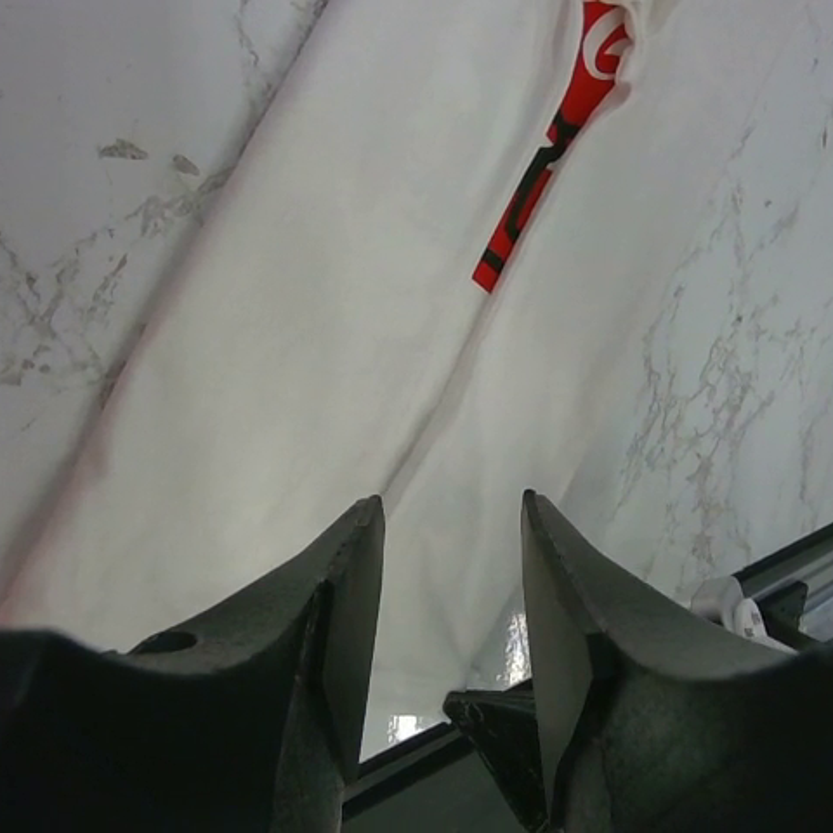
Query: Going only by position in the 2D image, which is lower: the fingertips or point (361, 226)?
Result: The fingertips.
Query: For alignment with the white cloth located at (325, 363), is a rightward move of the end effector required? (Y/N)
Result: N.
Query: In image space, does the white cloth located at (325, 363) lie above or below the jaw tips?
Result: Above.
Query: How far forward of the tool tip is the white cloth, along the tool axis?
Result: 12.5 centimeters.
